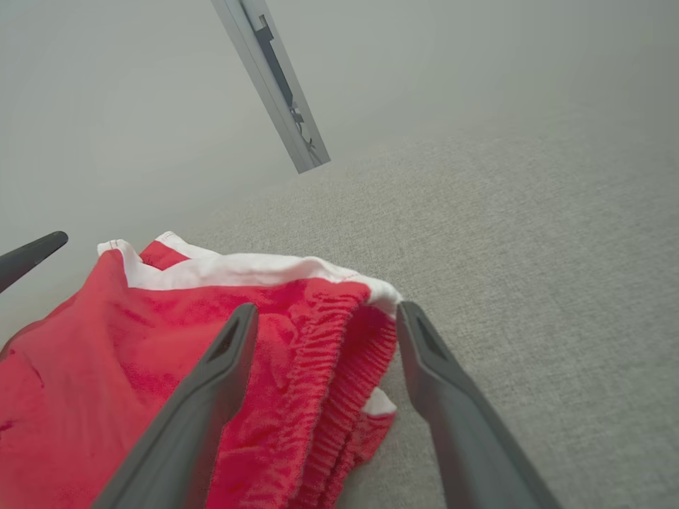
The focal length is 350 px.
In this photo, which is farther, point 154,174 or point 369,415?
point 154,174

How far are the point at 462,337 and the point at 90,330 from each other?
0.609ft

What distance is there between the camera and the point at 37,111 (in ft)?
1.914

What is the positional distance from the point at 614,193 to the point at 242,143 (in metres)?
0.587

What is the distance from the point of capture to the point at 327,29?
1.849 ft

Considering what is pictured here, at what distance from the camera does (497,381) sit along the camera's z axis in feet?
0.400

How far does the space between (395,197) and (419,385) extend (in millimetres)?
178

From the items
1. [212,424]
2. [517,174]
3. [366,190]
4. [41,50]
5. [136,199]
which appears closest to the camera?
[212,424]

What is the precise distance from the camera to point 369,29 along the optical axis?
1.856ft

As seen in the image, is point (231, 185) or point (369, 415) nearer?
point (369, 415)

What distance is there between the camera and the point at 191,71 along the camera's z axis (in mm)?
575

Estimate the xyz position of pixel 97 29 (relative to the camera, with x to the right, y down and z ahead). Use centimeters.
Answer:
(-37.4, -34.9, 53.3)

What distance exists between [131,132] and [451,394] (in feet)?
2.351

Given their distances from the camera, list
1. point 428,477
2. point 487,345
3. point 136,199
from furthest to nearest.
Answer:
point 136,199 → point 487,345 → point 428,477

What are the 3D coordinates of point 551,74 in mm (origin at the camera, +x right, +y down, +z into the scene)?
(192, -163, 332)

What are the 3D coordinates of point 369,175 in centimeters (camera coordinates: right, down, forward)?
(2.4, -6.4, 29.2)

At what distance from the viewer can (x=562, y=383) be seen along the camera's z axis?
115 millimetres

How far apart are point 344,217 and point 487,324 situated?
13.3 centimetres

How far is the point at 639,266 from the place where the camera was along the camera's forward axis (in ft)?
0.452

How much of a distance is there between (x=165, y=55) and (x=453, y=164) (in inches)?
21.14

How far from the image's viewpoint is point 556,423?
0.107 meters

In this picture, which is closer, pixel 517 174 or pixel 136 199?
pixel 517 174

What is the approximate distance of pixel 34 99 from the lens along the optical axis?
574 mm
